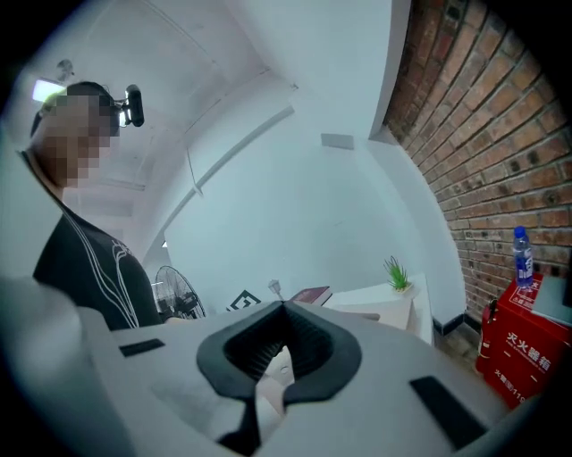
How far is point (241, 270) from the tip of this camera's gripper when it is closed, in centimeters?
106.2

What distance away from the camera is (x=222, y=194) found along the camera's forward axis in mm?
1153

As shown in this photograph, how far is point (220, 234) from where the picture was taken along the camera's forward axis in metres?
1.146

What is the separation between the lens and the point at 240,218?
3.522 ft

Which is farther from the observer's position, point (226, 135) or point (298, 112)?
point (226, 135)

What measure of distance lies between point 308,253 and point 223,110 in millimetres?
1776

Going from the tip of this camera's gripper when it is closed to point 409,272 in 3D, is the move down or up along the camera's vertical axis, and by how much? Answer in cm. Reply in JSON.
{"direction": "down", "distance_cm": 22.1}

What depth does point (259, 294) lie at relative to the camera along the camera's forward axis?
1.005 meters

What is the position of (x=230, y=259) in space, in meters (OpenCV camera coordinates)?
(-0.487, 0.255, 1.104)

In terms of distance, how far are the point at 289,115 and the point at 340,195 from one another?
2.765 ft

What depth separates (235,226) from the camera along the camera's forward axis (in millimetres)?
1091

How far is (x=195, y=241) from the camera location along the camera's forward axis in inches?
49.89

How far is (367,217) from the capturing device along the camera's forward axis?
2.541 feet

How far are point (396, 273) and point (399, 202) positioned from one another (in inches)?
21.02

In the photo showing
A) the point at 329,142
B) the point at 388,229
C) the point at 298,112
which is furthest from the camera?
the point at 298,112

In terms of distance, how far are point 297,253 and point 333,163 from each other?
2.213 feet

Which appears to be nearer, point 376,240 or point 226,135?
point 376,240

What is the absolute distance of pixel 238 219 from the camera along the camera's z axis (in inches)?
42.68

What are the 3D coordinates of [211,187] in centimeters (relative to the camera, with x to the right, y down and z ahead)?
(-74.3, -41.6, 120.5)

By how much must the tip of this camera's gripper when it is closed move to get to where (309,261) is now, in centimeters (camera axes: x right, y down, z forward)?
(16.2, 16.4, 78.1)

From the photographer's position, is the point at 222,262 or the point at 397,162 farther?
the point at 222,262

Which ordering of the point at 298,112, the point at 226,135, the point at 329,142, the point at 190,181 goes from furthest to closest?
the point at 190,181 → the point at 226,135 → the point at 298,112 → the point at 329,142

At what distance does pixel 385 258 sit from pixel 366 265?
0.129 meters

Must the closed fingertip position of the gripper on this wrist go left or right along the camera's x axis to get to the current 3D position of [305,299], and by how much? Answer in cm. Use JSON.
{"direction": "right", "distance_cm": 9.4}

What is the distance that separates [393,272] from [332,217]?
1.914 ft

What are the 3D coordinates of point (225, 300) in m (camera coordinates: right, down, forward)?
(-0.570, 0.662, 1.121)

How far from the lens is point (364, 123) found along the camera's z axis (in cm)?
57.2
